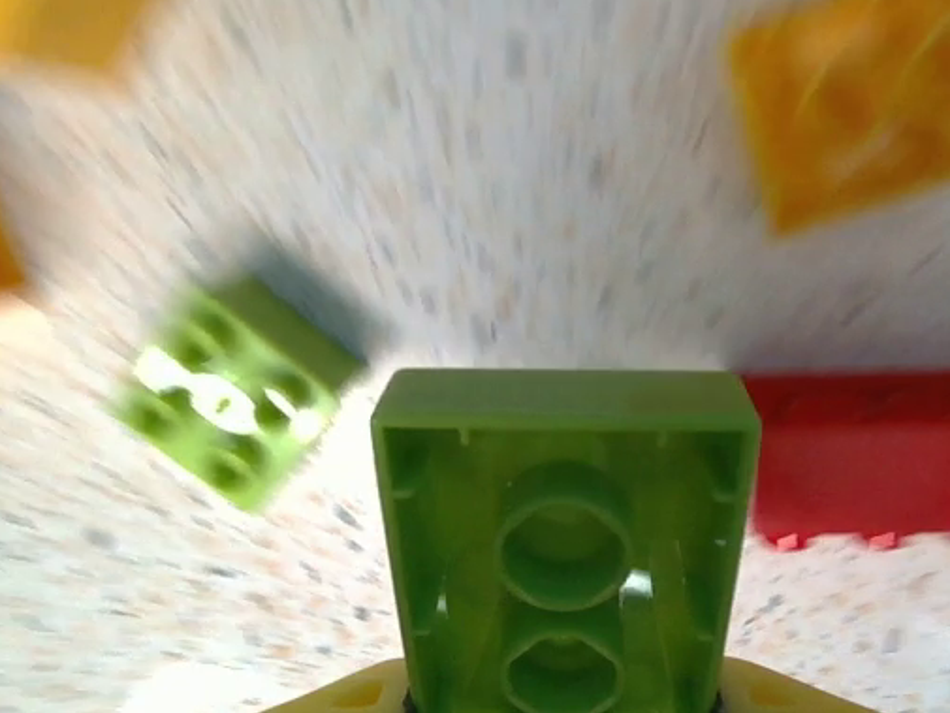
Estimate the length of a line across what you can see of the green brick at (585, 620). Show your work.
Real span ≈ 3.1 cm
Endpoints: (401, 620), (727, 620)
Span in the image = 727 - 401 = 326 px
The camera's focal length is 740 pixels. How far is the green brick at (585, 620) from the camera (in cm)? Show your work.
Distance = focal length * real span / span in the image = 740 * 3.1 / 326 = 7.0 cm
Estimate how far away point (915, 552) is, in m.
0.153
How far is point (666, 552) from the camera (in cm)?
7.1
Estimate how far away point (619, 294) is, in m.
0.140
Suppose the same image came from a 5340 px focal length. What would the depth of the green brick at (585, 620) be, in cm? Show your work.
Distance = focal length * real span / span in the image = 5340 * 3.1 / 326 = 50.8 cm
